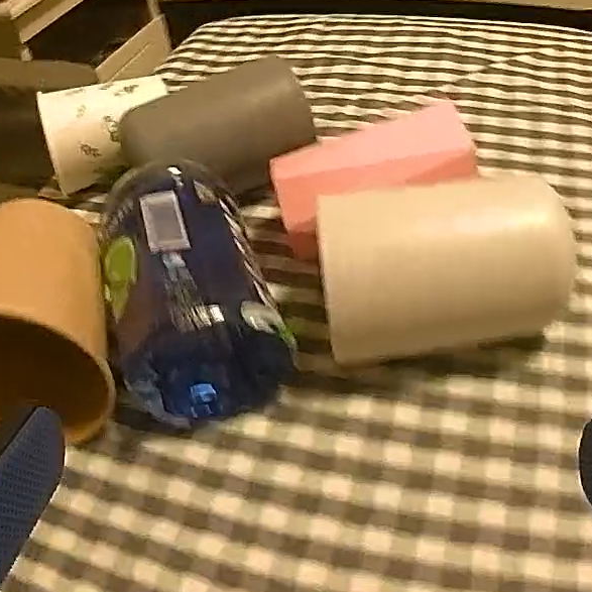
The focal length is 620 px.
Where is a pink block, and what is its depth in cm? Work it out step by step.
Position in the image: (376, 160)
Edge pixels: (282, 211), (473, 142)
Size in pixels = √((473 - 282)² + (211 - 142)²) = 203 px
Physical size ≈ 9.4 cm
Depth = focal length · physical size / size in pixels = 620 · 9.4 / 203 = 28.7 cm
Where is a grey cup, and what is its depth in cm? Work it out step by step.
Position in the image: (218, 119)
Edge pixels: (135, 167), (310, 106)
Size in pixels = √((310 - 135)² + (167 - 106)²) = 185 px
Physical size ≈ 9.9 cm
Depth = focal length · physical size / size in pixels = 620 · 9.9 / 185 = 33.2 cm
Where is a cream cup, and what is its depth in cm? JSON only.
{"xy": [442, 277], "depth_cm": 22.7}
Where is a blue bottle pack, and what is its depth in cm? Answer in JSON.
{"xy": [188, 303], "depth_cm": 21.7}
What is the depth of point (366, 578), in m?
0.194
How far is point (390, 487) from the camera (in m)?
0.221
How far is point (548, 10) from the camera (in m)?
1.166
